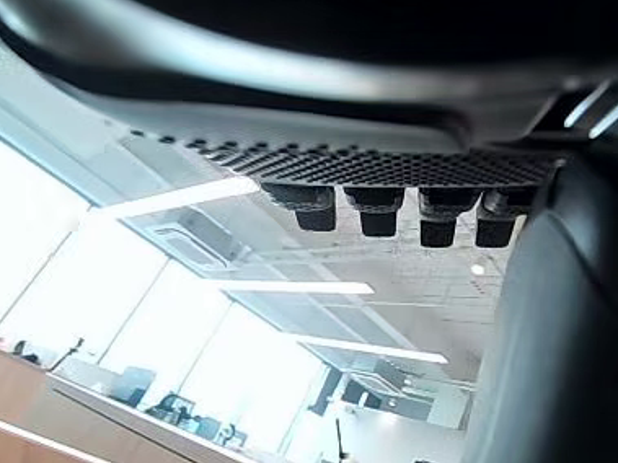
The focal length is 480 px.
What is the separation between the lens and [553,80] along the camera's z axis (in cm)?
4.7

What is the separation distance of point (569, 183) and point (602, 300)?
15 mm

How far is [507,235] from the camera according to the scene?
4.48 inches

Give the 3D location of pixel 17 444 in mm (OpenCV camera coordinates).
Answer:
(-93, 69, 174)

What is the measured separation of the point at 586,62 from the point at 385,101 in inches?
0.81

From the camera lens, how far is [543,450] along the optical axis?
47mm

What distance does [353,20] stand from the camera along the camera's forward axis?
0.048m

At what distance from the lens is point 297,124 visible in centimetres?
6.3

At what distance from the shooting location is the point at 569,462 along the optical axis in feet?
0.146

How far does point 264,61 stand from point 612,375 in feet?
0.155

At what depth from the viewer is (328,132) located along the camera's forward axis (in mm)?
64

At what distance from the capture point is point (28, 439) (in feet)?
0.577

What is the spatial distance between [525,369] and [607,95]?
31mm

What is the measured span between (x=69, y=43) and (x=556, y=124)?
2.05 inches

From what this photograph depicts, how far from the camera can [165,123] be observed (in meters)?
0.066

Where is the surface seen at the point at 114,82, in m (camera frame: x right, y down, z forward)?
(-0.020, -0.015, 0.059)

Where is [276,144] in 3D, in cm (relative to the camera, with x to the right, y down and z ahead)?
(-0.4, -1.2, 7.0)
